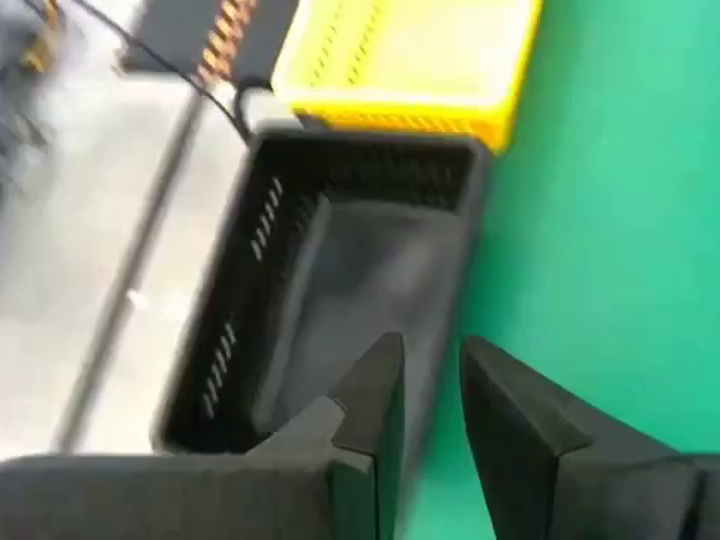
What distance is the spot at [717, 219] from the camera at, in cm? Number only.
19.6
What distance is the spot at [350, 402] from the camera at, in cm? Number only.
7.2
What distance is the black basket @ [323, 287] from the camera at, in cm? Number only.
26.2
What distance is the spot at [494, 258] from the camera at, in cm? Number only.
23.2
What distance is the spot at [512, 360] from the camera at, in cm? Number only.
8.6
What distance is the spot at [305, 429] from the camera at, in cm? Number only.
6.5
